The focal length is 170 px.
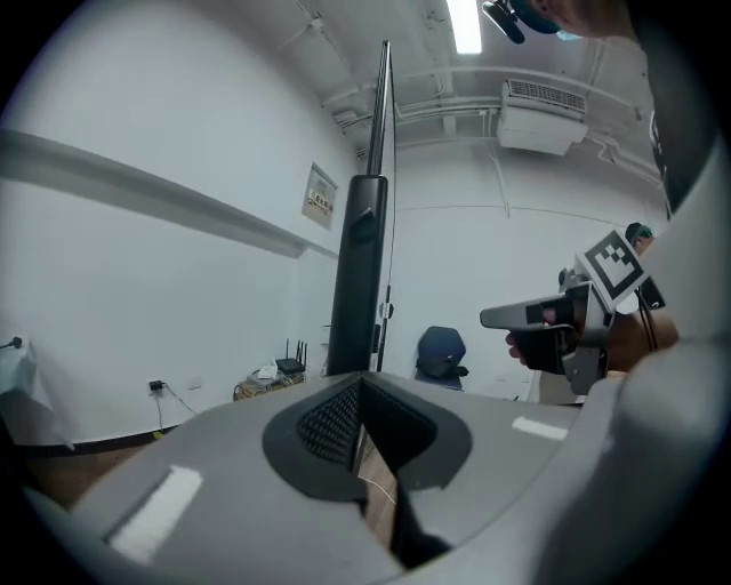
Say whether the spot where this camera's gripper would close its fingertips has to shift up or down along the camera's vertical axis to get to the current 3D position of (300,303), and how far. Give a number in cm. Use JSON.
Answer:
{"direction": "down", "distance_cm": 7.0}

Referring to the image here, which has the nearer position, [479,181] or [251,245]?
[251,245]

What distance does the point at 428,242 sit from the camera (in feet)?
6.163

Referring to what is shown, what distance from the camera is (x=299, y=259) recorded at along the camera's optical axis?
1564 mm

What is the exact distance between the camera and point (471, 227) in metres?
1.691

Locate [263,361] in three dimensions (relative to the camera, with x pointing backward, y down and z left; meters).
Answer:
(-1.248, 0.590, 0.824)

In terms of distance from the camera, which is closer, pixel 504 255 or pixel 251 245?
pixel 251 245

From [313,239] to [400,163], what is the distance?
1.703 m

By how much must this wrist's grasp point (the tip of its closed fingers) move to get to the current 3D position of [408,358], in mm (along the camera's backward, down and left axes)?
(-1749, 724, -508)

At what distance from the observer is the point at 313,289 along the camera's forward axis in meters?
1.717

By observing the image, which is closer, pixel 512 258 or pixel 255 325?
pixel 255 325

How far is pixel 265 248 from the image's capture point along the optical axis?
1.228 meters

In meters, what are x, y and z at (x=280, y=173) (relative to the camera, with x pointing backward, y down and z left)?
(-1.094, -0.899, 0.633)

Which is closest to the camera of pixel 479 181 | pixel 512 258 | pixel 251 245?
pixel 251 245

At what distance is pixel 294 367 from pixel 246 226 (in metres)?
1.164

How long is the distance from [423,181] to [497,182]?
0.931 m

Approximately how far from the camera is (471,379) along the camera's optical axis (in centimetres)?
157.1

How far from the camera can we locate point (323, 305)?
1.891m

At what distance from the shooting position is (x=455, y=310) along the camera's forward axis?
1.714 m

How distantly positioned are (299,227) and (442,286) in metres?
1.547

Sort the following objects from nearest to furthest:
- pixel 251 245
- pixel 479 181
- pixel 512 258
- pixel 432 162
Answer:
pixel 251 245 < pixel 512 258 < pixel 479 181 < pixel 432 162

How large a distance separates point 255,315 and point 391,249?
159.3 cm

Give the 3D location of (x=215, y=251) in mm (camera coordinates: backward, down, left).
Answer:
(-862, -239, 916)

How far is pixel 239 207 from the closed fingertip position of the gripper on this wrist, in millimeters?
1202

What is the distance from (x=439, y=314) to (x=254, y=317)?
1.764m

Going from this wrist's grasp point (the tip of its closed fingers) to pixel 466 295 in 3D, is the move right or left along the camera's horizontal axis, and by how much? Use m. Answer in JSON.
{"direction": "right", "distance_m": 1.097}

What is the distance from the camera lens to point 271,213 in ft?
3.564
